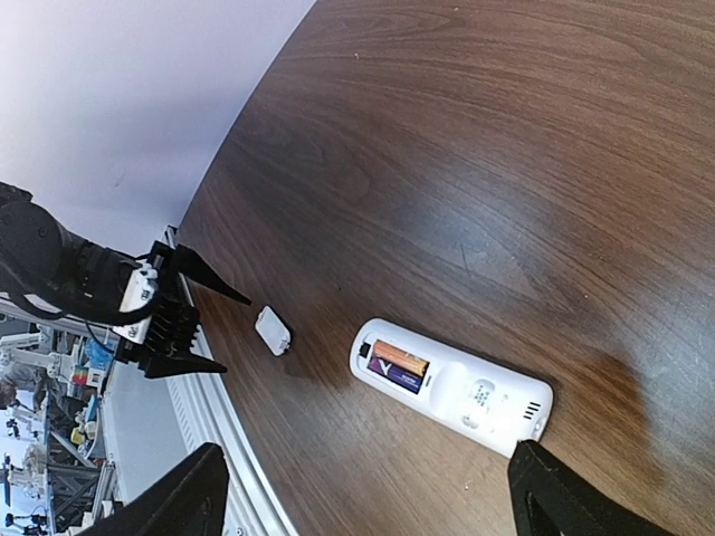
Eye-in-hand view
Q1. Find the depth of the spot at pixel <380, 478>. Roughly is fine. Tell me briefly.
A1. Estimated at 236 mm.

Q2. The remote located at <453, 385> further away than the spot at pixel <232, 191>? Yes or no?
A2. no

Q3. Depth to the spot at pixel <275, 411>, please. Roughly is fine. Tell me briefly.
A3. About 330 mm.

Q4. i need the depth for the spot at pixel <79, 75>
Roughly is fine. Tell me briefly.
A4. The depth is 475 mm.

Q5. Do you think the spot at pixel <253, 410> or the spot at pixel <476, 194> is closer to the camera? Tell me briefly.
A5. The spot at pixel <476, 194> is nearer the lens.

